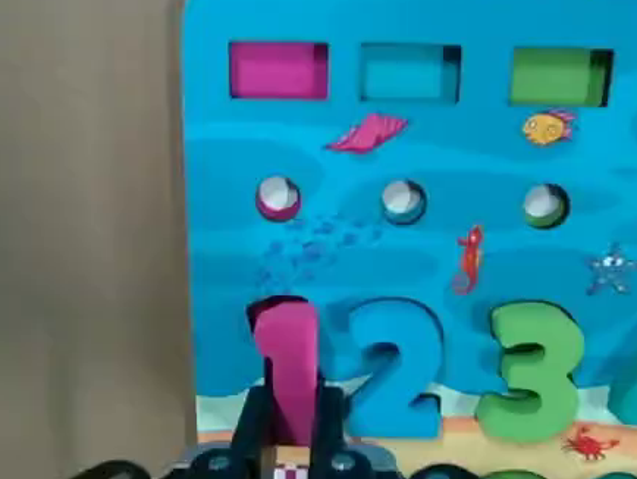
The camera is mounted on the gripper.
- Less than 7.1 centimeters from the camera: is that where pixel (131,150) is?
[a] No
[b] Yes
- a
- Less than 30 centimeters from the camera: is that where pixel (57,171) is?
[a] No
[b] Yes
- b
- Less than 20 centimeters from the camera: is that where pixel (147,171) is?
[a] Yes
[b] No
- a
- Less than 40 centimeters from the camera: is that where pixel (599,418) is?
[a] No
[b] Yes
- b
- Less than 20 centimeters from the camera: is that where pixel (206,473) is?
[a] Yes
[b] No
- a
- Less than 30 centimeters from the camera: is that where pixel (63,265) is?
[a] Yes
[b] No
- a
